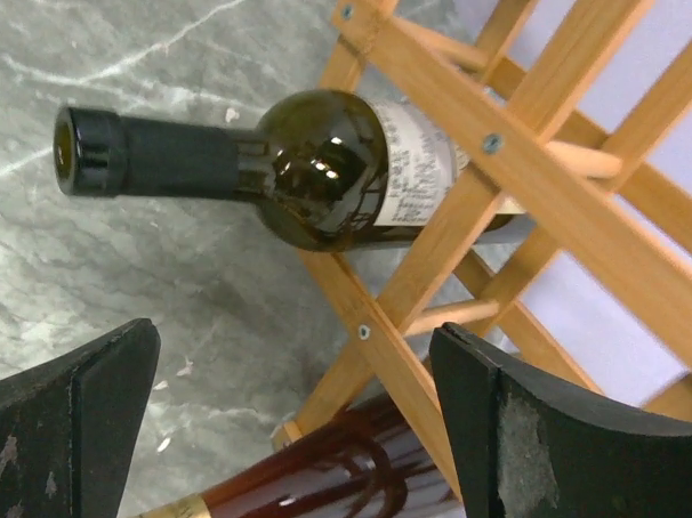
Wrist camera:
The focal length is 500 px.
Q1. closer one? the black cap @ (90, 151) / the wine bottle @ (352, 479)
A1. the black cap

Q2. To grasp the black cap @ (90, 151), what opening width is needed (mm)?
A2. approx. 24 millimetres

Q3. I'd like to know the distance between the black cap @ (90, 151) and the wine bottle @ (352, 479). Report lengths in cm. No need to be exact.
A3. approx. 18 centimetres

